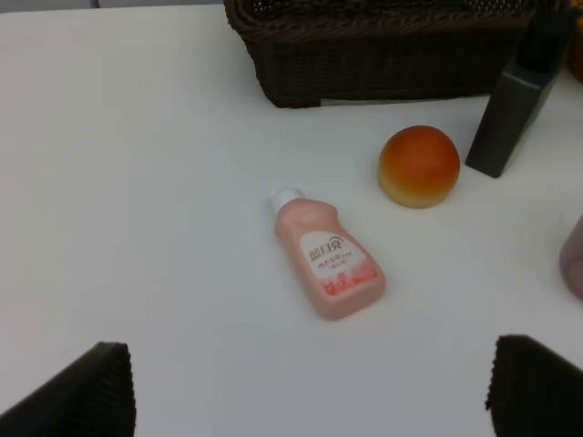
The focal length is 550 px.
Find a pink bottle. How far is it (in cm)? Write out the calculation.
Location: (342, 279)
Endpoints: (294, 263), (350, 234)
Size in the image = √((350 − 294)² + (263 − 234)²) = 63 px
Physical size ≈ 5.0 cm
Distance = focal length × physical size ÷ size in the image = 550 × 5.0 ÷ 63 = 43.7 cm
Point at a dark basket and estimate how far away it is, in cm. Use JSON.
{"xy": [316, 50], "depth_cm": 48.7}
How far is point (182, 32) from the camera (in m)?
0.613
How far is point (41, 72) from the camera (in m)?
0.572
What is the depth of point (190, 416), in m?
0.375
